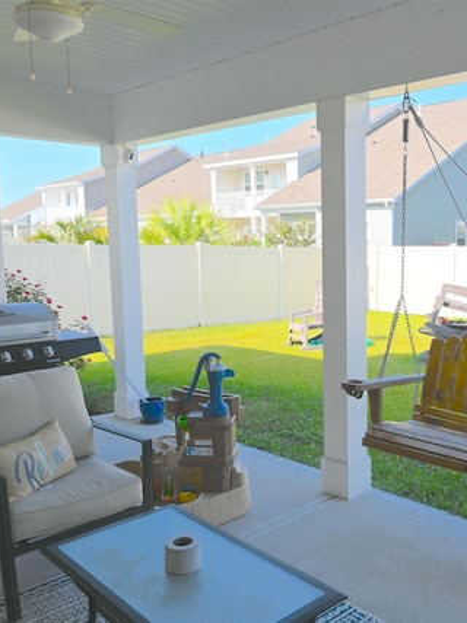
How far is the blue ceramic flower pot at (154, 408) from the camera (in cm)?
491.4
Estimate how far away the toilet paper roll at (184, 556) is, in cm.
183.4
